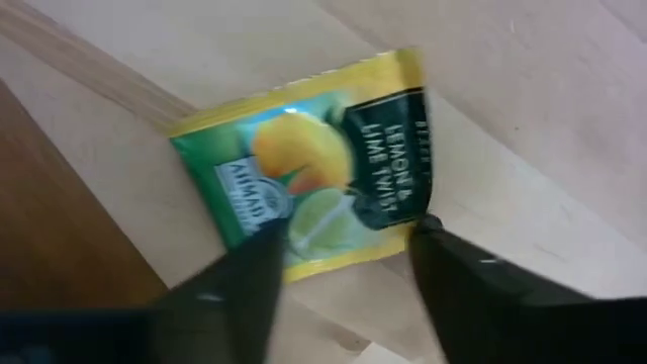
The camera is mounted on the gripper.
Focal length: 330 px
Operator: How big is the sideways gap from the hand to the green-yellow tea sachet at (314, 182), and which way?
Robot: It's 1.2 centimeters to the left.
